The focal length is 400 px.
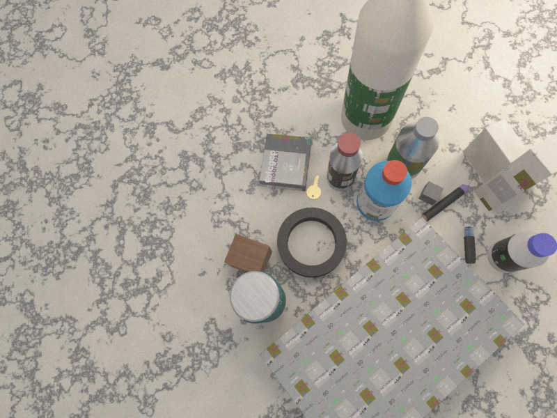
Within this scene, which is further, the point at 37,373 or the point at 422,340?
the point at 37,373

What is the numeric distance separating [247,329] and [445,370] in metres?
0.284

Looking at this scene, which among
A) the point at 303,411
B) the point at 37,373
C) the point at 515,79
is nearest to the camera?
the point at 303,411

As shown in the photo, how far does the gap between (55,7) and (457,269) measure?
891 mm

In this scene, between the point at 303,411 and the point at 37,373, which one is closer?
the point at 303,411

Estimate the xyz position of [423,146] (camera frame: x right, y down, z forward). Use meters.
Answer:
(0.202, -0.087, 0.551)

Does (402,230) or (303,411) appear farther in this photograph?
(402,230)

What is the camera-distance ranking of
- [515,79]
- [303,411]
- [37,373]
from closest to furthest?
[303,411], [37,373], [515,79]

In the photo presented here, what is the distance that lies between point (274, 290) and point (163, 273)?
23.9 cm

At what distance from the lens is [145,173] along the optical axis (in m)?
0.691

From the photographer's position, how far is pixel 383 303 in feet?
1.819

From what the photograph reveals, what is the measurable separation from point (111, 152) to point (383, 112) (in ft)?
1.541

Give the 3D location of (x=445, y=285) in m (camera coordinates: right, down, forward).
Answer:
(0.235, 0.107, 0.556)

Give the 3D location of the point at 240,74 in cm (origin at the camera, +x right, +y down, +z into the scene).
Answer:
(-7.0, -24.7, 73.1)

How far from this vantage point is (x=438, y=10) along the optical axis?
740 millimetres

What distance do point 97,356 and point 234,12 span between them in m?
0.657

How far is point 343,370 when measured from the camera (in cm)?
53.5

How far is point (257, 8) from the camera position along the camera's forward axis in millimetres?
767

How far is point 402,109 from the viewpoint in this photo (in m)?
0.692

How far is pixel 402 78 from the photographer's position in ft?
1.676

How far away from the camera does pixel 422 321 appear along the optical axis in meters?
0.545

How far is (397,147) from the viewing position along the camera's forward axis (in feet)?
1.918

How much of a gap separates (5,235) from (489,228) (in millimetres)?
804
